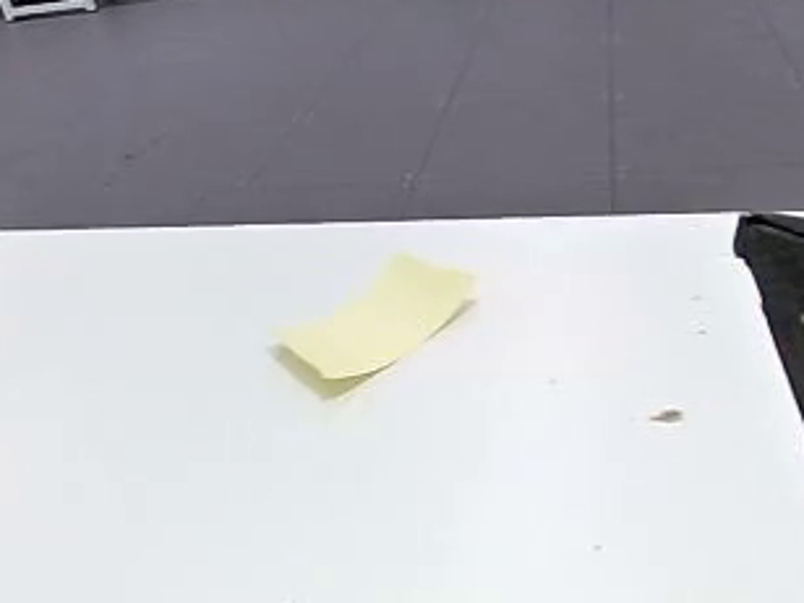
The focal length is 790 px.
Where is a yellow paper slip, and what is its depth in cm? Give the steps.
Location: (371, 317)
Edge pixels: (309, 366), (455, 269)
Apparent size = sqrt((455 - 309)^2 + (366 - 269)^2) = 175 px
Real size ≈ 8.4 cm
Distance from the camera = focal length * real size / apparent size = 790 * 8.4 / 175 = 37.9 cm
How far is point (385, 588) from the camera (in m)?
0.243
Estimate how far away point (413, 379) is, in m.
0.319
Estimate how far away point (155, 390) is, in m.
0.346
